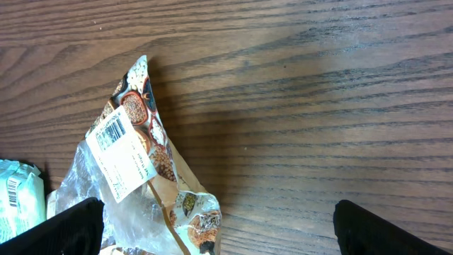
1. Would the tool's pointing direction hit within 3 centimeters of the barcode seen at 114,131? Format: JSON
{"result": false}
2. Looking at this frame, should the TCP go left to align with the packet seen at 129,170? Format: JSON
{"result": true}
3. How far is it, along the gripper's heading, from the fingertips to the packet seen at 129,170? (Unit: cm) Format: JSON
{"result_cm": 4.1}
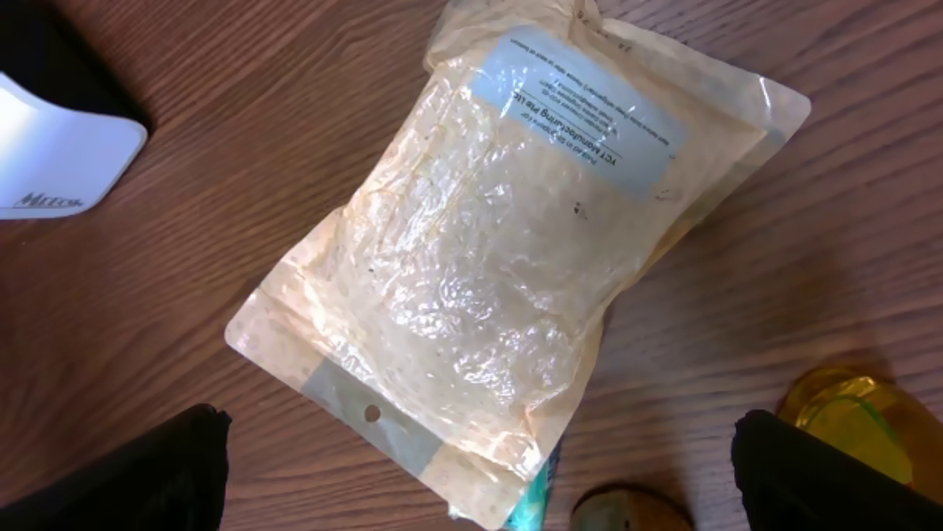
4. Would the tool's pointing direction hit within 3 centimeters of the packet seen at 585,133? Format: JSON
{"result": false}
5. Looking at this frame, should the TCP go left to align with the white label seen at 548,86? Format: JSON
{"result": false}
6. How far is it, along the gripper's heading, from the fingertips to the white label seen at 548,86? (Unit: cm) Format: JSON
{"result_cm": 11.9}
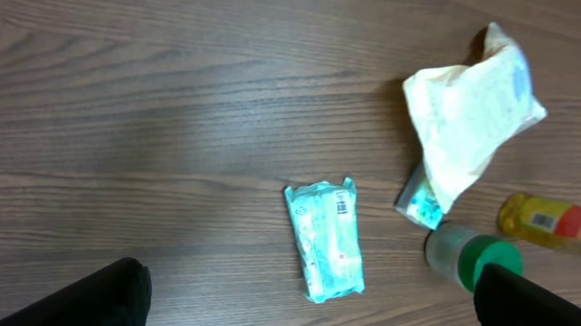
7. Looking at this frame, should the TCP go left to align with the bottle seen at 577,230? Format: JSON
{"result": false}
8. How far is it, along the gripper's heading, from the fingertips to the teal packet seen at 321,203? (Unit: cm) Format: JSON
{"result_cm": 22.9}
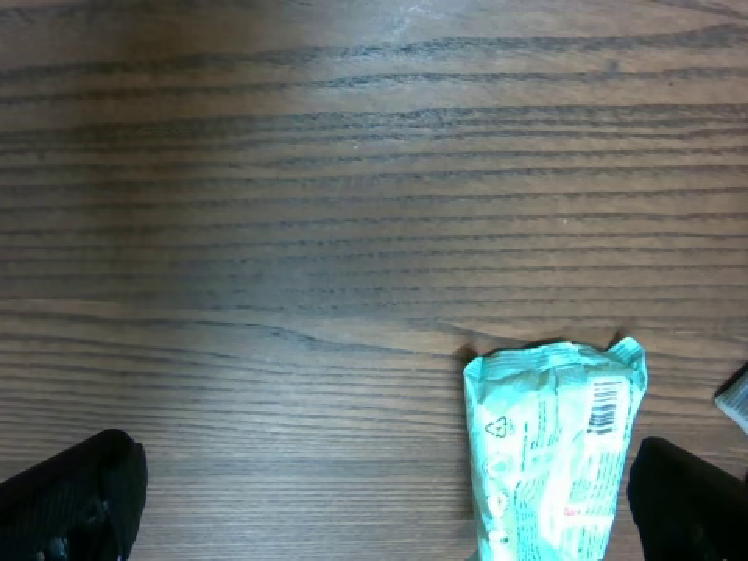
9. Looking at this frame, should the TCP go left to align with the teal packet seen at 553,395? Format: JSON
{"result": false}
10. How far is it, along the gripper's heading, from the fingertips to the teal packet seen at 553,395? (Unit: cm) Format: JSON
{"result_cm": 9.0}
